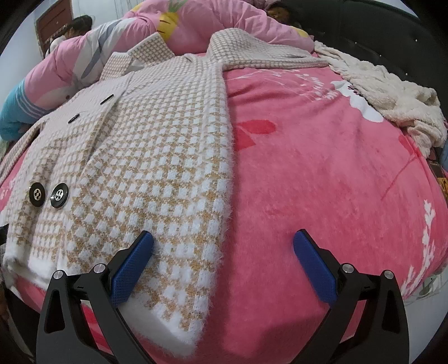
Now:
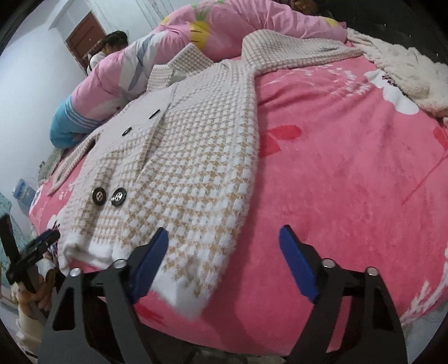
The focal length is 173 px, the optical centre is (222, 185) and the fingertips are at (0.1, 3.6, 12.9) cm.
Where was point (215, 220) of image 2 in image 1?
[190, 227]
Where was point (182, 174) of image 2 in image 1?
[138, 167]
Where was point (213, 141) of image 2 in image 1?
[176, 130]
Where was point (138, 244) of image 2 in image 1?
[88, 260]
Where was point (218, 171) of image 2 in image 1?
[186, 166]
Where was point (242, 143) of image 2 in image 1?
[215, 133]
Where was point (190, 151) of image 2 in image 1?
[148, 140]
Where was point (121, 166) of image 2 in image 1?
[64, 157]
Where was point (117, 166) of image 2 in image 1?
[59, 157]
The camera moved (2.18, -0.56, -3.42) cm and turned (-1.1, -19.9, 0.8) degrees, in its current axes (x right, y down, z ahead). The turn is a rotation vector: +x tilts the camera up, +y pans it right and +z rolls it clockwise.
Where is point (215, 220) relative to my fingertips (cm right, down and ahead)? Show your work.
Same point in image 1: (190, 227)
Lens distortion: small
With the camera's turn undone = (190, 227) rotated by (1.1, 19.9, -0.8) degrees = (251, 223)
Shift in x = 251 − 215 = 36 px
Pixels from centre = 251 − 222 = 29 px
Depth = (focal length × move right − pixels from centre × move ahead) ÷ shift = (173 × 2.18 − 29 × (-3.42)) ÷ 36 = (377.14 − (-99.18)) ÷ 36 = 476.32 ÷ 36 = 13.2 cm
Right of the camera = (x − centre x) × depth ÷ focal length = (215 − 222) × 13.2 ÷ 173 = -0.5 cm
Down from the camera = (y − centre y) × depth ÷ focal length = (220 − 185) × 13.2 ÷ 173 = 2.7 cm
Offset = (right, down, depth) − fingertips = (-0.5, 2.7, 13.2) − (0.1, 3.6, 12.9) = (-0.6, -0.9, 0.3) cm
Between the fingers? maybe
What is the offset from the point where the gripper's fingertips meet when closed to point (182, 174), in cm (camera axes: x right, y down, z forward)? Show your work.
Same point in image 1: (138, 167)
Lens distortion: too large to triangulate
Depth ≈ 19.0 cm
Right of the camera = (x − centre x) × depth ÷ focal length = (182 − 222) × 19.0 ÷ 173 = -4.4 cm
Down from the camera = (y − centre y) × depth ÷ focal length = (174 − 185) × 19.0 ÷ 173 = -1.2 cm
Offset = (right, down, depth) − fingertips = (-4.4, -1.2, 19.0) − (0.1, 3.6, 12.9) = (-4.5, -4.8, 6.1) cm
Between the fingers? no
